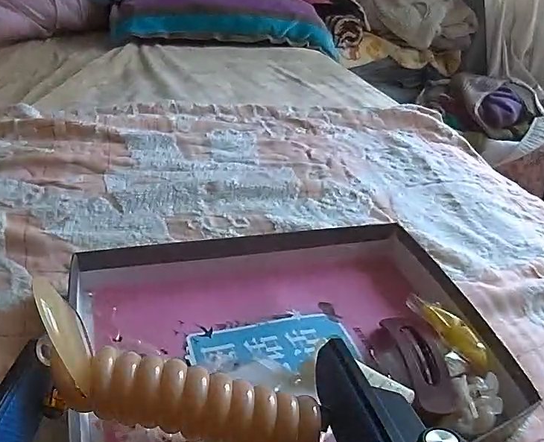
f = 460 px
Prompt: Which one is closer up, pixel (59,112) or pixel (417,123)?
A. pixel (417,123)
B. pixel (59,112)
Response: B. pixel (59,112)

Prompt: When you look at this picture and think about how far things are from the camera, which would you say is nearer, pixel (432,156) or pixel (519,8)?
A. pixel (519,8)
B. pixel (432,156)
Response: B. pixel (432,156)

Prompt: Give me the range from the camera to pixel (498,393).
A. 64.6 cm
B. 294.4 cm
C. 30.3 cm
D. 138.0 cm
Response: C. 30.3 cm

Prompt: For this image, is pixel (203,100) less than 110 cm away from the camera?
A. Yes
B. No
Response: A. Yes

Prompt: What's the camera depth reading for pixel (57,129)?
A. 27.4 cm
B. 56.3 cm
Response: B. 56.3 cm

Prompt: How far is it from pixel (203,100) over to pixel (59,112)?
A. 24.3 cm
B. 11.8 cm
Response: A. 24.3 cm

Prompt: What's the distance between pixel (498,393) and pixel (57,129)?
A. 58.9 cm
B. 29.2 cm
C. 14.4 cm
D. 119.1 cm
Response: A. 58.9 cm

